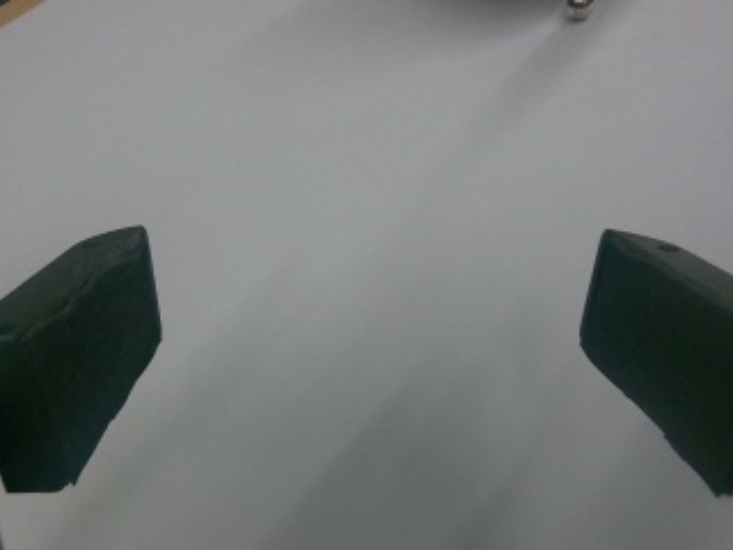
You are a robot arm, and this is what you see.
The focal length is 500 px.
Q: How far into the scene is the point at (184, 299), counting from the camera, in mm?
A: 164
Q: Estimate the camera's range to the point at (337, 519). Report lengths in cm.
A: 11.8
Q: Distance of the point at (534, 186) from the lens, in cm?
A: 16.9
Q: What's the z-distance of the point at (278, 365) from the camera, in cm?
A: 14.4
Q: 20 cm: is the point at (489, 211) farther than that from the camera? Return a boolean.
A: False
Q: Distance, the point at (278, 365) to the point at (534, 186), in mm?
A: 103
